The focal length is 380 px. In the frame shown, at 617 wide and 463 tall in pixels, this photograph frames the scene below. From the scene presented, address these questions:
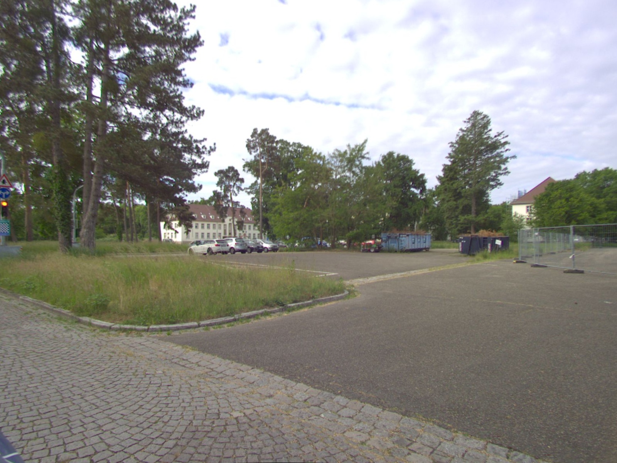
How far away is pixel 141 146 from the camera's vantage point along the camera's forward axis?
19.7 meters

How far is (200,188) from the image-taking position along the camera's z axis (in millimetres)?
27451

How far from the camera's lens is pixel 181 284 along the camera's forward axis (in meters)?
8.88

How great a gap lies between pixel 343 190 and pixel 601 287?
80.9 feet

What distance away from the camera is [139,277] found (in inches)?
404

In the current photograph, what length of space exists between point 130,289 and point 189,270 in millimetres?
1937

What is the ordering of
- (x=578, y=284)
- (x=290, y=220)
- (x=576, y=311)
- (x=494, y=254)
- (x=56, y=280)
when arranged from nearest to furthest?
(x=576, y=311)
(x=56, y=280)
(x=578, y=284)
(x=494, y=254)
(x=290, y=220)

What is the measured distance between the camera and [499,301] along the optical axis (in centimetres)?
925

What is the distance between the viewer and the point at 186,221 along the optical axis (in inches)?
2053

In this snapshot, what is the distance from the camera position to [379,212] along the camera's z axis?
36919 mm

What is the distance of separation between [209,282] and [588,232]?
81.0 m

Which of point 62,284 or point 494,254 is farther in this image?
point 494,254

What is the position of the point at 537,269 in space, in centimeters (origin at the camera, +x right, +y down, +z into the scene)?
(1069, 174, 1878)

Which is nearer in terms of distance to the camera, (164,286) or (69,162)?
(164,286)

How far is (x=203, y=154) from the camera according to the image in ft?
83.8

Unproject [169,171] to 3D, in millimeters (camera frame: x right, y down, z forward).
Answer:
(-8866, -3705, 24063)

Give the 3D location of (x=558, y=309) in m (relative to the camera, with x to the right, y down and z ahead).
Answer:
(5.15, 1.57, 8.31)

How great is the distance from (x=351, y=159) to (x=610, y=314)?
2913 centimetres

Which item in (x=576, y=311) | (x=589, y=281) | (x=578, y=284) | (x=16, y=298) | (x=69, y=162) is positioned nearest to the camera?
(x=576, y=311)

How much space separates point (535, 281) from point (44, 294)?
49.2ft

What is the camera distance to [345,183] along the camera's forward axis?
129 feet

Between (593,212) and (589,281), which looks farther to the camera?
(593,212)

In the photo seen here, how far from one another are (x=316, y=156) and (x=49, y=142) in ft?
81.2
